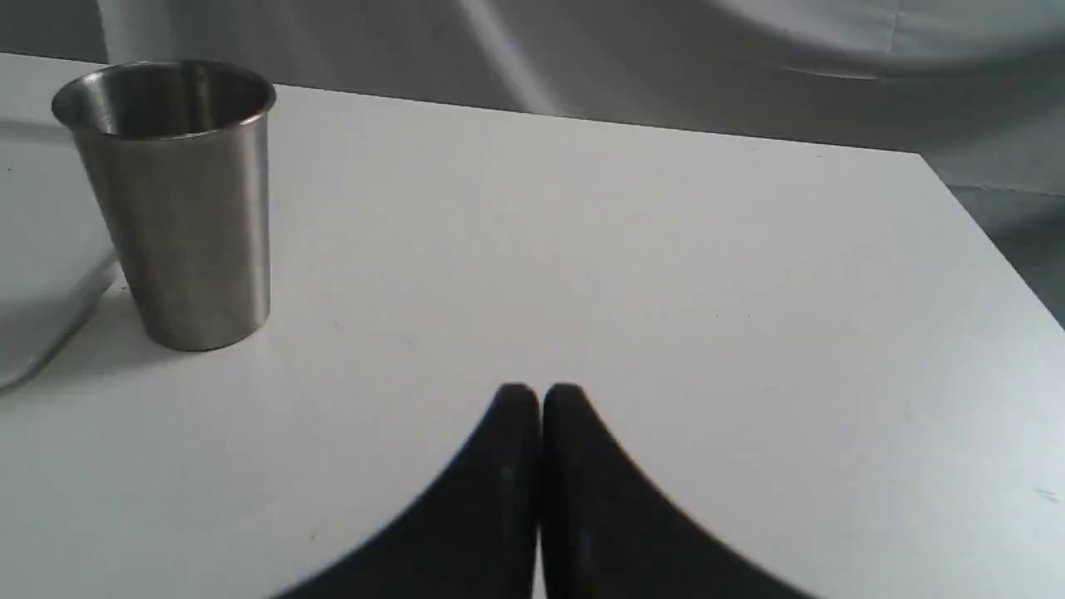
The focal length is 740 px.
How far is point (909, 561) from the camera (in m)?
0.293
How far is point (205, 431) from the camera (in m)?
0.300
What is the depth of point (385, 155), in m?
0.525
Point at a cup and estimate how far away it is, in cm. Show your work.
Location: (164, 119)
Endpoints: (146, 61), (259, 326)
Apparent size = √((259 - 146)² + (326 - 61)²) = 288 px
True size ≈ 12.7 cm
Distance = focal length · true size / apparent size = 740 · 12.7 / 288 = 32.6 cm
